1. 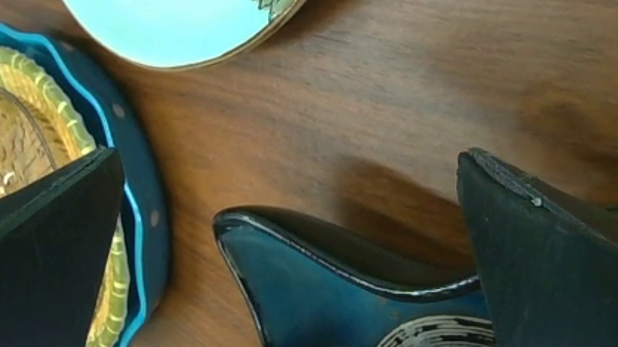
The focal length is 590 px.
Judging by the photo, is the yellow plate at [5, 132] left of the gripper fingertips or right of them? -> left
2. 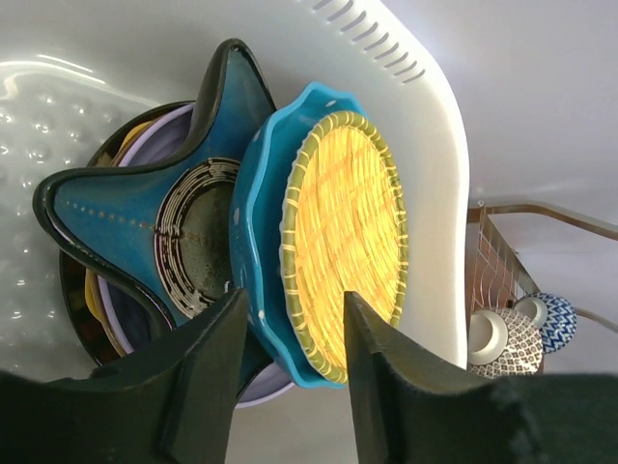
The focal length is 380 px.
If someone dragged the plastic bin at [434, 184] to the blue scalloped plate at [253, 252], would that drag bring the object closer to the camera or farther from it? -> closer
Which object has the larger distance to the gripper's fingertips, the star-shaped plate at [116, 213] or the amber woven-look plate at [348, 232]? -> amber woven-look plate
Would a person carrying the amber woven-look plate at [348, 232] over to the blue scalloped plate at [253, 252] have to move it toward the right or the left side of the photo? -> left
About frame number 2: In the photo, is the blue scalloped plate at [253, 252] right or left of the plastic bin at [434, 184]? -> left
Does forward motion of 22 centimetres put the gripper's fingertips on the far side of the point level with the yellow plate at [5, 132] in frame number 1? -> yes
